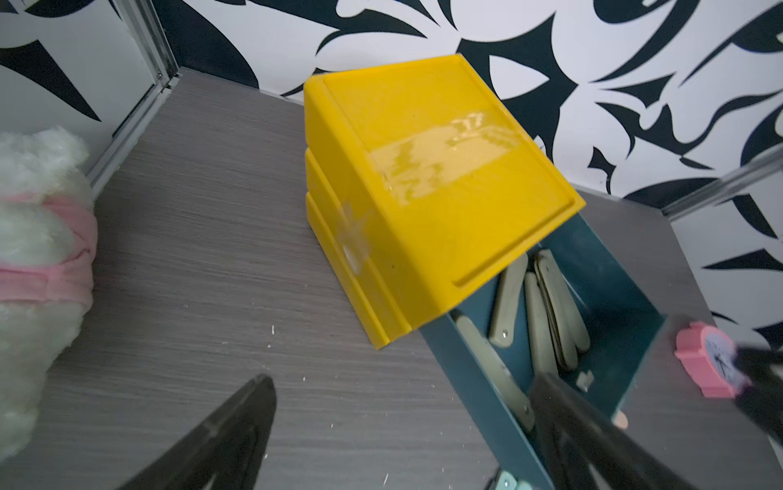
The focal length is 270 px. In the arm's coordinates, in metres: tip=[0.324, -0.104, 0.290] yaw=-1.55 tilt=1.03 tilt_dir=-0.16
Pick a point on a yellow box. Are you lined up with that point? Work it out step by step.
Yellow box: pixel (436, 191)
Spot straight below the gripper: (329, 404)
Offset right in the image ≈ 0.044 m
Offset up in the image ≈ 0.128 m
Image right, in the arm's axes = (cos(yaw), sin(yaw)) = (cos(-1.55), sin(-1.55)) = (0.021, -1.000)
Image up, in the arm's axes = (-sin(yaw), cos(yaw)) = (1.000, 0.021)
Move = offset right × image right + offset up × image up = 0.044 × (0.021, -1.000) + 0.128 × (1.000, 0.021) = (0.129, -0.041) m
New position = tip + move = (0.324, -0.104) + (0.129, -0.041) = (0.453, -0.145) m
Distance to move = √(0.129² + (-0.041)²) = 0.135 m
Lined up (within 0.02 m)? 0.135 ≥ 0.02, so no
